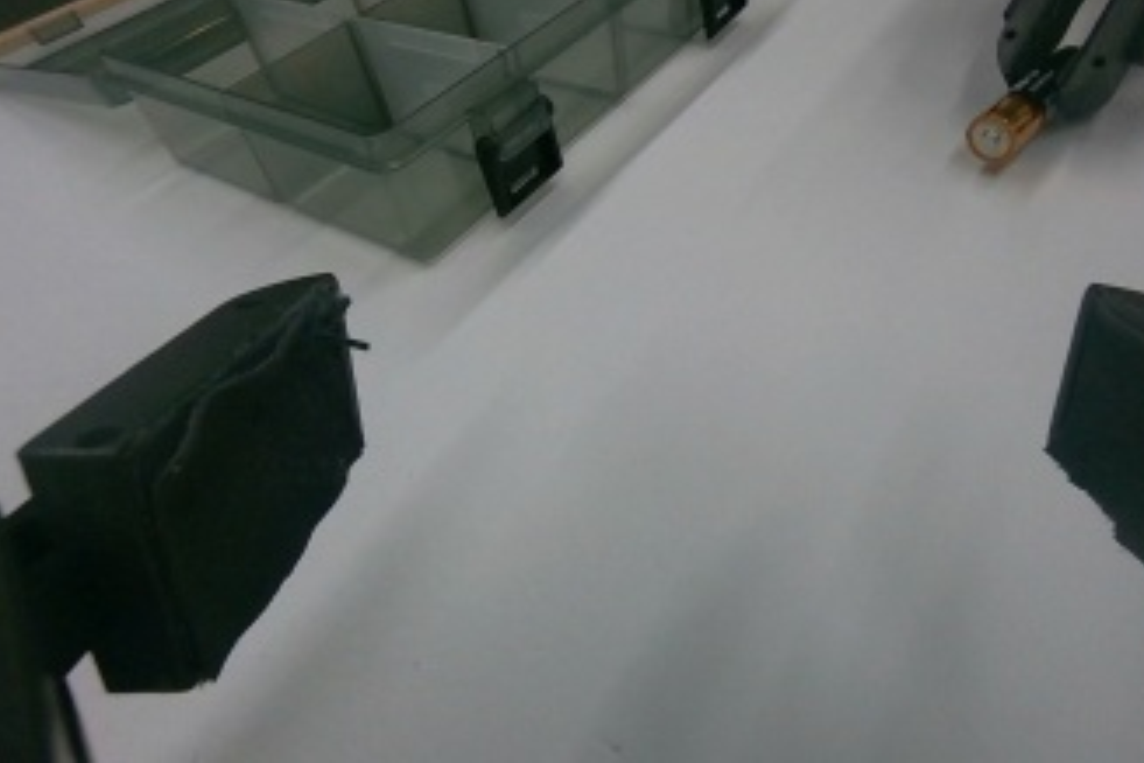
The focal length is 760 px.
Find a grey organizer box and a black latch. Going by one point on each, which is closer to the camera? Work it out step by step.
Grey organizer box: at (369, 71), depth ≈ 24.0 cm
Black latch: at (519, 155), depth ≈ 21.1 cm
Compare the depths: 21.1 < 24.0
Closer to the camera: black latch
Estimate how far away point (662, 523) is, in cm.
15.0
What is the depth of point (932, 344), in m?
0.176
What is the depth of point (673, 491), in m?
0.155
